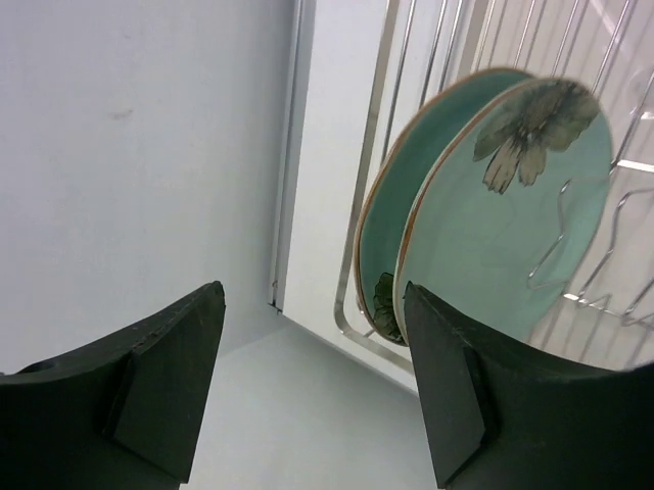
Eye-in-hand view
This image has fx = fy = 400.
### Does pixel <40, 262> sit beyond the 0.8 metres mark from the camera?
No.

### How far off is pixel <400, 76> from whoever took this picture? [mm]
~427 millimetres.

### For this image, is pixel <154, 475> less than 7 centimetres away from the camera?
No.

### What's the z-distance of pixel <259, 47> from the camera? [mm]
~520 millimetres.

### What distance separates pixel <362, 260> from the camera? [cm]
~22.9 centimetres.

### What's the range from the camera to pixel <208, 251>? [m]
~0.568 metres.

